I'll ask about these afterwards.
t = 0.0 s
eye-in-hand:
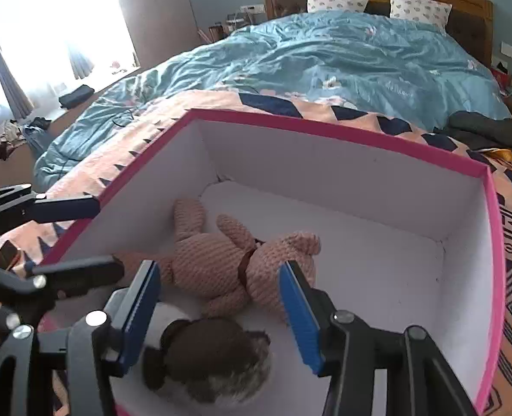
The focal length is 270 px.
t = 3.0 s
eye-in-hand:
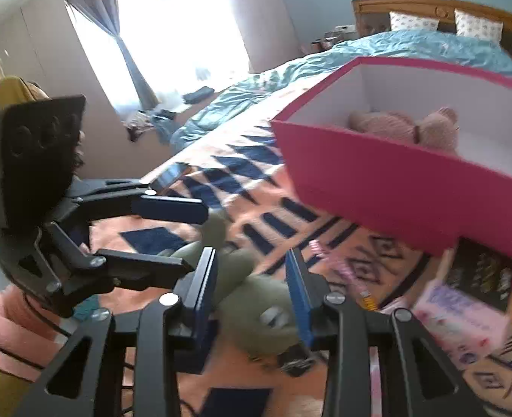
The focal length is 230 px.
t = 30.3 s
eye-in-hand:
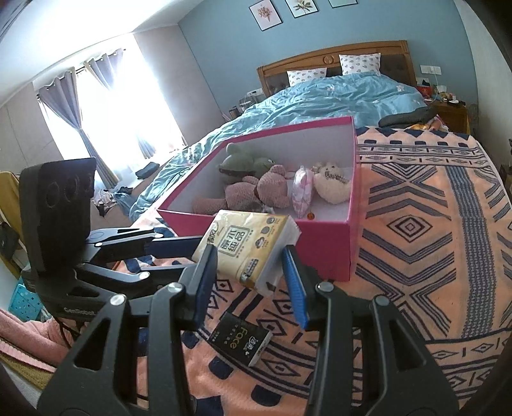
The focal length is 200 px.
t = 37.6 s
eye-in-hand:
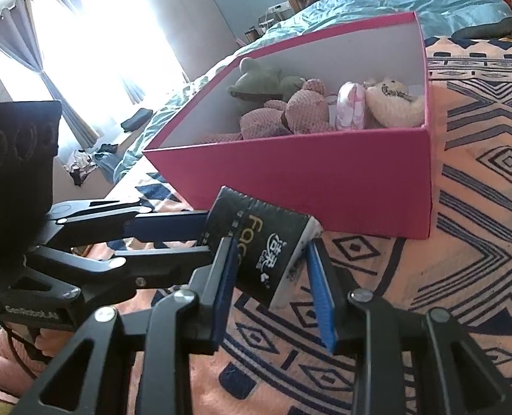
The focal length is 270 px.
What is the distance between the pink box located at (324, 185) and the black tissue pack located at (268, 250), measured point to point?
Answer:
About 3.1 in
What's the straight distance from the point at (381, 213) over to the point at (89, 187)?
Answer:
About 89.2 in
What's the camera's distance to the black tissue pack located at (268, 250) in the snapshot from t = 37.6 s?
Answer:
About 4.9 in
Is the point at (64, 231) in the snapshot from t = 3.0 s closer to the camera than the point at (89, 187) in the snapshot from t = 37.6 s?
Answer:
Yes
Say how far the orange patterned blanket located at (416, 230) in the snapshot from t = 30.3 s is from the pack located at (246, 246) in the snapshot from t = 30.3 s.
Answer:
About 9.4 in
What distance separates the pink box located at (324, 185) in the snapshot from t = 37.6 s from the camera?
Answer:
About 7.1 in
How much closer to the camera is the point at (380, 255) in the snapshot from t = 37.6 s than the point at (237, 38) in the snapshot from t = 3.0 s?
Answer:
71.2 in
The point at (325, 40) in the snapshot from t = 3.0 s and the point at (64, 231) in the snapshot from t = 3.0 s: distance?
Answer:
About 105.6 in
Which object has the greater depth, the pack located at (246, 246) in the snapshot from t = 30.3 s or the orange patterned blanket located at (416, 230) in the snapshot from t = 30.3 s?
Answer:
The orange patterned blanket
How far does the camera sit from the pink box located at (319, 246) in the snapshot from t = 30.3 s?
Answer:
About 6.8 in
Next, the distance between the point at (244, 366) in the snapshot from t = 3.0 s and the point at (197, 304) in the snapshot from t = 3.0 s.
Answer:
About 4.8 in
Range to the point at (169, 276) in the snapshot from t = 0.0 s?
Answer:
About 8.4 in
